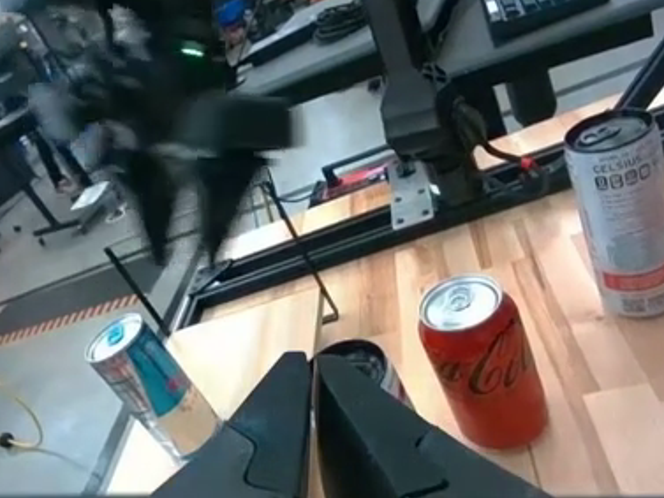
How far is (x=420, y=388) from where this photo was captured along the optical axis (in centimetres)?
50.4

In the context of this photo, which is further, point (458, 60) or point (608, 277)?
point (458, 60)

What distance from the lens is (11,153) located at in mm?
4037

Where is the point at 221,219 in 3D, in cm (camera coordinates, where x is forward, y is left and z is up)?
(33.6, 6.7, 1.8)

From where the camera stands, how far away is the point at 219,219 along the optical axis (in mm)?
335

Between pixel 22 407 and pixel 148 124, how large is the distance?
2.711 meters

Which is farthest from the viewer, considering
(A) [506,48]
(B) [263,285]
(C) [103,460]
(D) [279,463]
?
(C) [103,460]

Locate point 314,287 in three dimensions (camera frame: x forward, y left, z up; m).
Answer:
(0.694, 0.023, -0.048)

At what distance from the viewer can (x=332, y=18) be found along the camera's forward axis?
3.574 feet

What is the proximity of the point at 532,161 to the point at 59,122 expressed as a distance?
0.544 metres

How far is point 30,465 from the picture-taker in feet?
6.999

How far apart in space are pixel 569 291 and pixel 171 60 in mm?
392

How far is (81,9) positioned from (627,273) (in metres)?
0.417

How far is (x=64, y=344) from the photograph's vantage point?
2.888 m

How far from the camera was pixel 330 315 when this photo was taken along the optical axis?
63.2 cm

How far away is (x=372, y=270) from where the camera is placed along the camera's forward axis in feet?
2.237

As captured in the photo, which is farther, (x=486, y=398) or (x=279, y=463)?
(x=486, y=398)

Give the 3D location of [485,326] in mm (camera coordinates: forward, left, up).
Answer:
(367, -94, -49)

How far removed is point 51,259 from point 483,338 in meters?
4.338

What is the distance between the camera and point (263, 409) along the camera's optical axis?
7.7 centimetres

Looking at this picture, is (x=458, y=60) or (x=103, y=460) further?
(x=103, y=460)

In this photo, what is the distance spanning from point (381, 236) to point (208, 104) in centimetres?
44.0

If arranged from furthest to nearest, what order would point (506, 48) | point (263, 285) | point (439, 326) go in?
point (506, 48) → point (263, 285) → point (439, 326)
